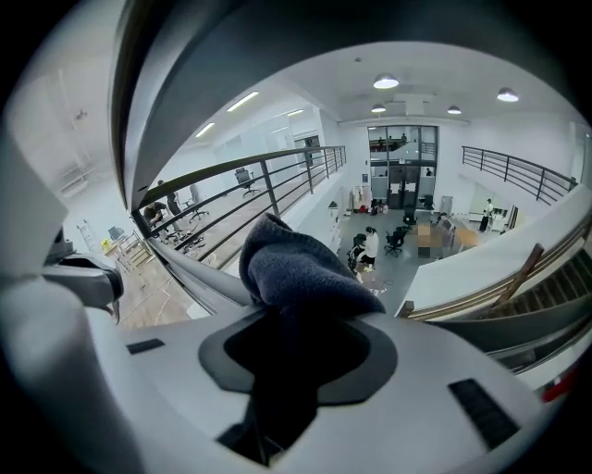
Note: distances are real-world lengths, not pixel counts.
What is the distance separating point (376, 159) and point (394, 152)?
3.505ft

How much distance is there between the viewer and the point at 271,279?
3.83 inches

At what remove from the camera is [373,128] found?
5.666 metres

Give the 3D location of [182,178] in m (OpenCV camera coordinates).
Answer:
(-0.777, -0.373, 0.766)

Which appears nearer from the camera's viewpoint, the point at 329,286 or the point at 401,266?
the point at 329,286

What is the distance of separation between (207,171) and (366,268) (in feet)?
12.821

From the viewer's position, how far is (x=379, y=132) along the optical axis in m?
5.650

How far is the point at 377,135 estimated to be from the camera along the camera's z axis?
226.81 inches

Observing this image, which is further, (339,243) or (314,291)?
(339,243)

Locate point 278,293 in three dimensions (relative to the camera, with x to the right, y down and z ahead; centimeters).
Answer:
(-1.2, 4.3, 9.4)

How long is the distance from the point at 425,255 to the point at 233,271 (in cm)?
608.5

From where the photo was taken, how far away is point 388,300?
3.201 meters

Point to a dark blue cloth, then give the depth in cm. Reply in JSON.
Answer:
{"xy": [296, 274], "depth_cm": 9.4}

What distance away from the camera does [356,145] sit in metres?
6.302

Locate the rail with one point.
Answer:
(267,183)

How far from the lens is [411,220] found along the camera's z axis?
16.907 ft

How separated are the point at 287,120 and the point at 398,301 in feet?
21.937

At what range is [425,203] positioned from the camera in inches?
239.40

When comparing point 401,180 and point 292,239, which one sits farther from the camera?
point 401,180
